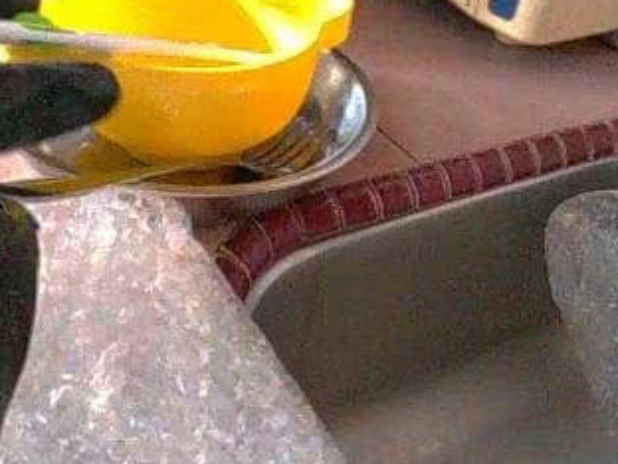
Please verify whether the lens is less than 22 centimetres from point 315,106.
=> No
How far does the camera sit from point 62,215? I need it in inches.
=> That's 9.0 inches.
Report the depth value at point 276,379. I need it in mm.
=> Estimated at 209 millimetres.
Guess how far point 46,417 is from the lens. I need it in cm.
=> About 17.9 centimetres.
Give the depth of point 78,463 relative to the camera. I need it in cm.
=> About 17.1 centimetres.
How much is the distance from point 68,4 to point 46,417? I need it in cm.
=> About 19.8 centimetres apart.
